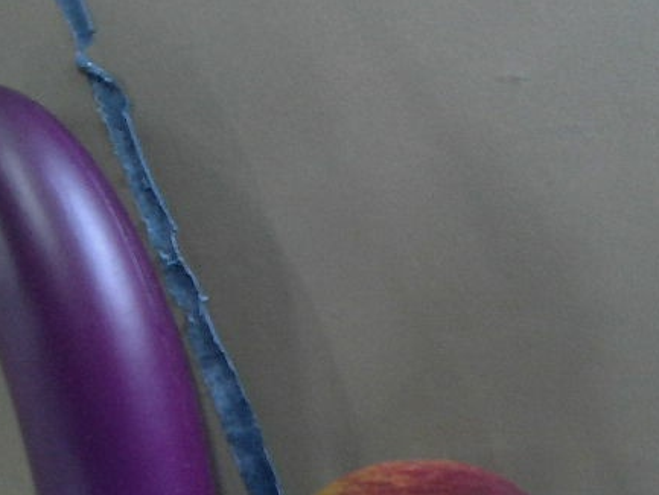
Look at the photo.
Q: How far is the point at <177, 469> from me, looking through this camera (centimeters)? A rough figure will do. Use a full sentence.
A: The camera is separated from the point at <177, 469> by 18 cm.
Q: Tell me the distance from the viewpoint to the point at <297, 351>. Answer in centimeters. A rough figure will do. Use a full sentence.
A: Along the camera's viewing axis, the point at <297, 351> is 20 cm out.
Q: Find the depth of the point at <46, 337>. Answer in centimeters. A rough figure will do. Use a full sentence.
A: Along the camera's viewing axis, the point at <46, 337> is 17 cm out.
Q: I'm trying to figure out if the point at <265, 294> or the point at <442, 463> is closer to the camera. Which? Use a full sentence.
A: Of the point at <442, 463> and the point at <265, 294>, the one nearer the lens is the point at <442, 463>.
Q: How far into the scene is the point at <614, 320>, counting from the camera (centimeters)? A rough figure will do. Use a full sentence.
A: From the lens, the point at <614, 320> is about 19 cm away.
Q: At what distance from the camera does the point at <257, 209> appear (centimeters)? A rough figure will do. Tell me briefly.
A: The point at <257, 209> is at a depth of 20 cm.
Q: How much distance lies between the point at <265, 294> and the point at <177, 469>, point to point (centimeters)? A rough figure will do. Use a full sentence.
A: The 3D distance between the point at <265, 294> and the point at <177, 469> comes to 5 cm.
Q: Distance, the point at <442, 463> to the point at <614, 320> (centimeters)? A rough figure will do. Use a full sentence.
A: The point at <442, 463> and the point at <614, 320> are 6 cm apart.
